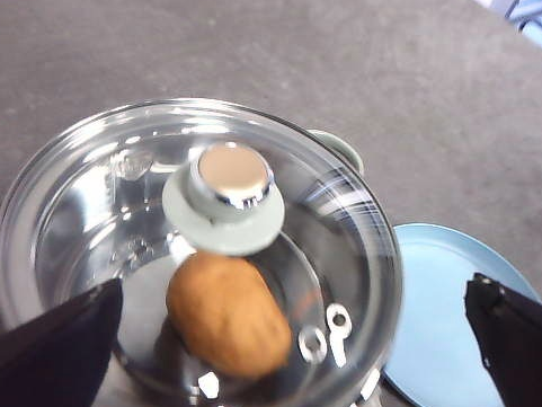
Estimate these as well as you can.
If the plate near column 435, row 368 moves right, does it get farther from the gripper? True or false?
true
In the camera image, is the lid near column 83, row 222 up or down from the potato?
up
Getting the lid to the plate near column 435, row 368 means moving it which way on screen, right or left?
right
